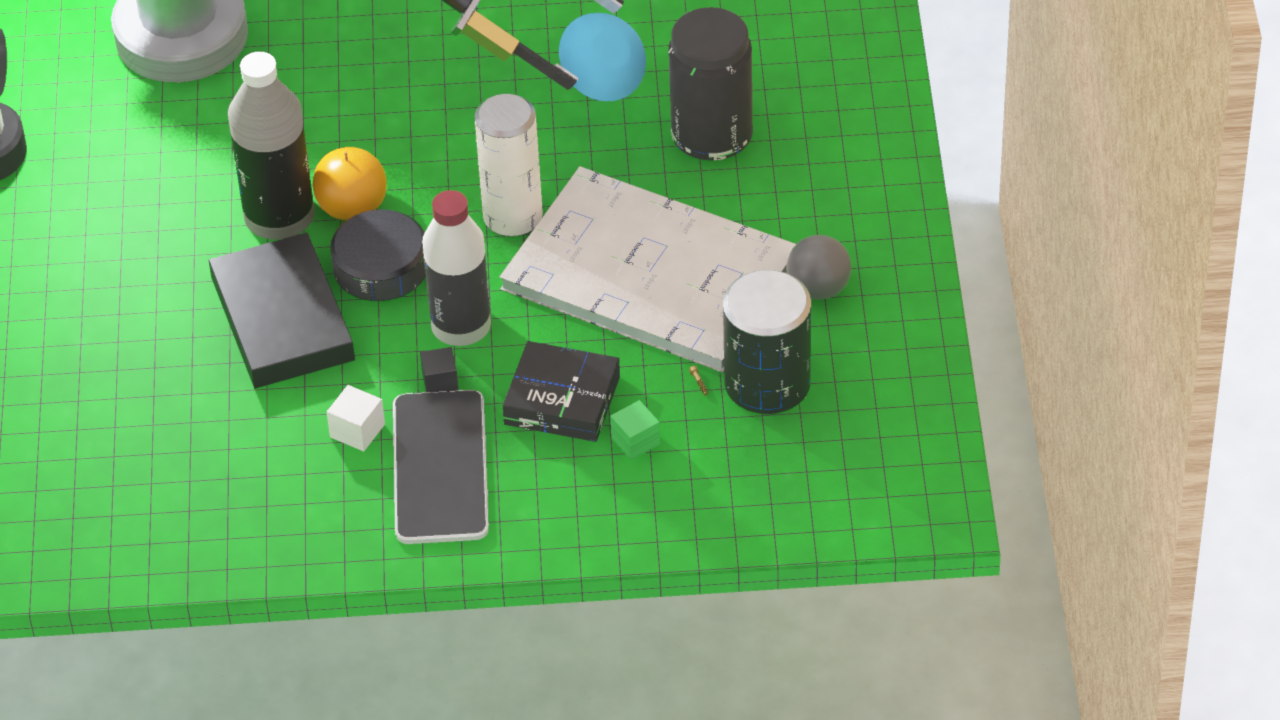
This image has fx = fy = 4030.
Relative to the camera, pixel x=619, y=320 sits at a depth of 11.5 feet.
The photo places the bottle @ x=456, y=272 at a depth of 11.3 feet.
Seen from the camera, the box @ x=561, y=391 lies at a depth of 11.3 feet.
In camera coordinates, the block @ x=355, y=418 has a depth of 11.2 feet.
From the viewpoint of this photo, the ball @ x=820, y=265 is 11.4 feet away.
